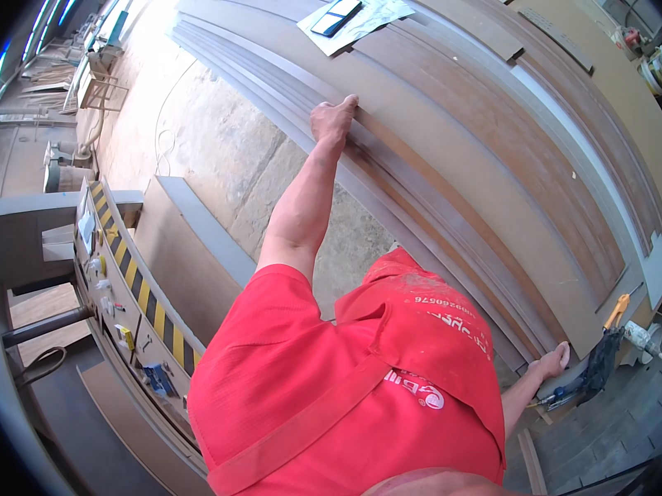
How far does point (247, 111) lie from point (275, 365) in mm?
1993

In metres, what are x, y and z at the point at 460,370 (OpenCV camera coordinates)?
(0.146, 0.142, 0.240)

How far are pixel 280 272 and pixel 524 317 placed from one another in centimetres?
57.9

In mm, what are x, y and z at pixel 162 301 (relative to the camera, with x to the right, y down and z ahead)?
(-818, 259, 1016)

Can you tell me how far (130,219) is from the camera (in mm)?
1788

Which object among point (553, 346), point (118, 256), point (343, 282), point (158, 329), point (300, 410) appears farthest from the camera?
point (343, 282)

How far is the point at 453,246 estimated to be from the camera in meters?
0.517

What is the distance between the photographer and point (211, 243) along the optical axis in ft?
5.178

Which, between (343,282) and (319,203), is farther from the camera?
(343,282)

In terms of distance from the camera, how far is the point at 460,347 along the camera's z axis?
0.269 m

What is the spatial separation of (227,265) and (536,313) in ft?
5.128

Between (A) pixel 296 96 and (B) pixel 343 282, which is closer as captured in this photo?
(A) pixel 296 96

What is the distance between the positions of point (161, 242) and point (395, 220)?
1.884m

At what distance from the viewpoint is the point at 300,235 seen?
40.5 centimetres

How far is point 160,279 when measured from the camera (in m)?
1.821

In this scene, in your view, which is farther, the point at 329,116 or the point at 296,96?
the point at 296,96

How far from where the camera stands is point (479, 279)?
51.0cm

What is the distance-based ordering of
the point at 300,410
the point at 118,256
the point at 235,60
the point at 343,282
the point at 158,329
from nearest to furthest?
1. the point at 300,410
2. the point at 235,60
3. the point at 158,329
4. the point at 118,256
5. the point at 343,282

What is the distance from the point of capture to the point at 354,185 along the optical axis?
0.590 metres

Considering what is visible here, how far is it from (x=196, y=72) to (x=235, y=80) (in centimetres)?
212.8

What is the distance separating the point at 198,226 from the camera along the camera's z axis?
1621 mm

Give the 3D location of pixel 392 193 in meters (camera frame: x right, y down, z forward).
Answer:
(0.137, -0.122, 0.553)

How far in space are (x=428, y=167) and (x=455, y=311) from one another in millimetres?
283
